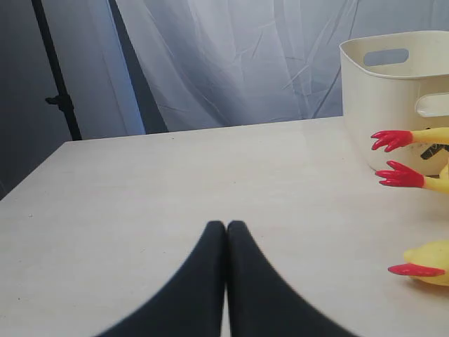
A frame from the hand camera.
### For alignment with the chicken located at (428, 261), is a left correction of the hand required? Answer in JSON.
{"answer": false}

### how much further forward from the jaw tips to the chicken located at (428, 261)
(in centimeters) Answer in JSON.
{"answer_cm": 14.6}

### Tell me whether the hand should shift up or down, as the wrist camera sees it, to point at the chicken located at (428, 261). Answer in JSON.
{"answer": "down"}

